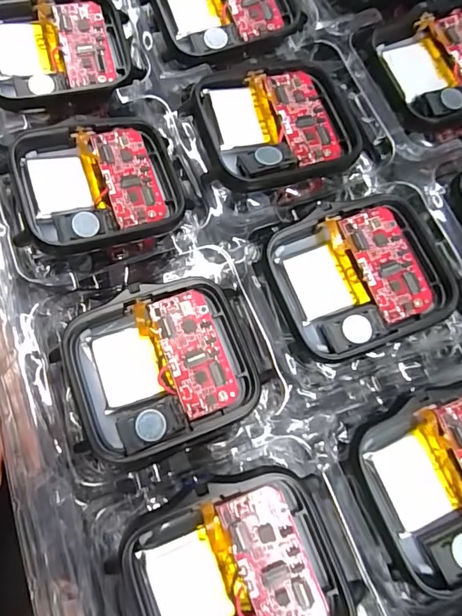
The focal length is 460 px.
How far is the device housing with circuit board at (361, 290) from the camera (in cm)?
12.1
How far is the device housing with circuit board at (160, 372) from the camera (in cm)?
11.3
